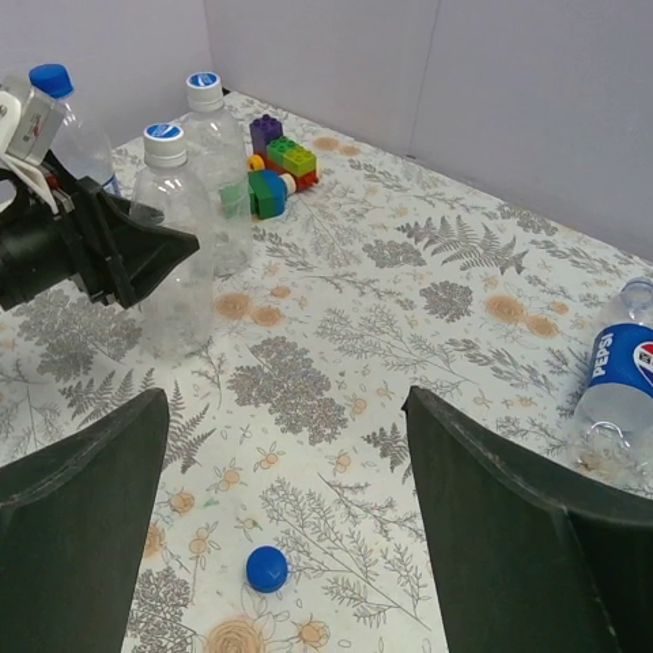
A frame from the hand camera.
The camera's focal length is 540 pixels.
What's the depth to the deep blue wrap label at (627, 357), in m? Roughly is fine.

0.44 meters

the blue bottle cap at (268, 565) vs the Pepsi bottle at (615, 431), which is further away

The Pepsi bottle

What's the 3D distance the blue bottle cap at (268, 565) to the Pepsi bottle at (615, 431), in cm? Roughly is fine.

30 centimeters

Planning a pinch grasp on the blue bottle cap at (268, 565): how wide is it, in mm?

29 millimeters

